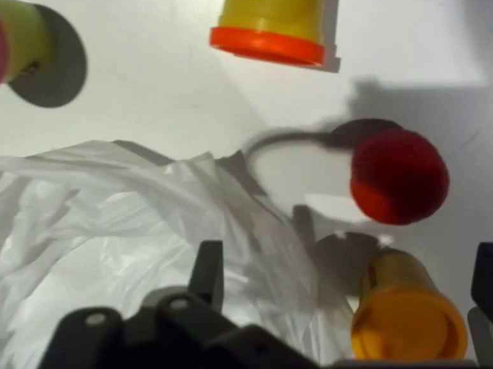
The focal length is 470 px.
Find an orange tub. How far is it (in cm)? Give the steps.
Location: (407, 326)
Endpoints: (358, 305), (454, 305)
Span in pixels = 454 - 358 = 96 px
Actual span ≈ 3.8 cm
Distance from the camera = focal length × actual span / span in pixels = 470 × 3.8 / 96 = 18.6 cm
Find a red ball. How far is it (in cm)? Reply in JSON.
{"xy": [398, 176], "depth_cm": 20.0}
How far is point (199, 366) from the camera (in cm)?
9.8
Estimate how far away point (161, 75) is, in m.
0.243
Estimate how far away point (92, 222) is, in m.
0.250
